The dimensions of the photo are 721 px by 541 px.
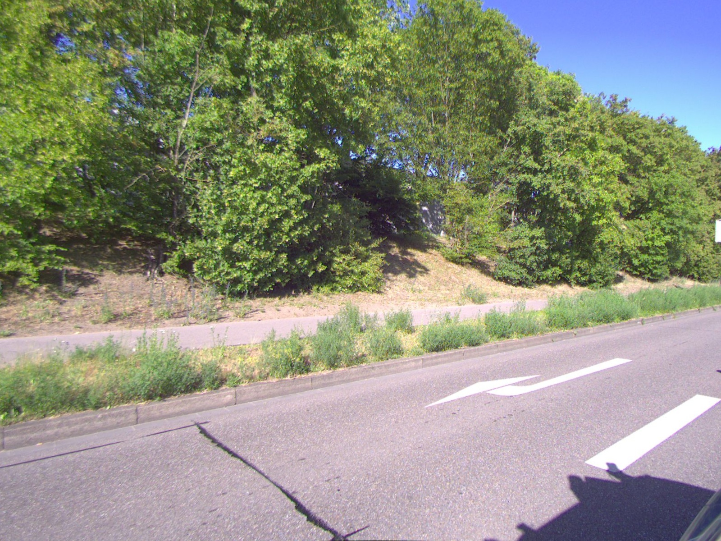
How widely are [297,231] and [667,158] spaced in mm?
28773

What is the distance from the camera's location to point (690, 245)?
94.6ft

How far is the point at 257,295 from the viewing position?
36.2 feet

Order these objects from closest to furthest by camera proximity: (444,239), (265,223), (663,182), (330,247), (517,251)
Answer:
(265,223) → (330,247) → (517,251) → (444,239) → (663,182)

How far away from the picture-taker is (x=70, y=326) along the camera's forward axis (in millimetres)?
7831

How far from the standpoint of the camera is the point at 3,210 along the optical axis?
944cm

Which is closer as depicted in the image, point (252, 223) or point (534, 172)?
point (252, 223)

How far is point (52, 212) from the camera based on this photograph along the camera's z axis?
1002 centimetres

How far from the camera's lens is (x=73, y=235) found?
436 inches

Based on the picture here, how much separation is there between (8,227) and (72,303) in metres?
2.41

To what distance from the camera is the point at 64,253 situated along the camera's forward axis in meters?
10.2

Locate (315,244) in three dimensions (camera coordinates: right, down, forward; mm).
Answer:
(-1284, -717, 12881)

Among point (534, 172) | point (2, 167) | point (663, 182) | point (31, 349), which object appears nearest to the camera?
point (31, 349)

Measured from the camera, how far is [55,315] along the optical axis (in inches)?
318

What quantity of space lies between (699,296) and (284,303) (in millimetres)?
15519

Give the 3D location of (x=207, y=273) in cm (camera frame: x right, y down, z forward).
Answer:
(-330, 7, 977)

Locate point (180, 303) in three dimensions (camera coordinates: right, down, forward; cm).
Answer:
(-379, 66, 963)

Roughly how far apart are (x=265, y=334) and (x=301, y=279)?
4.68 metres

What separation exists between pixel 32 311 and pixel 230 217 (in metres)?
3.81

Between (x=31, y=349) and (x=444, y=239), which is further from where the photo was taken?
(x=444, y=239)

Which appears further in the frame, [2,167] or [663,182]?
[663,182]

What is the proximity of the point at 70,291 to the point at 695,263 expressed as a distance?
39.5m

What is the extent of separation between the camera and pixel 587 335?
10.2 m
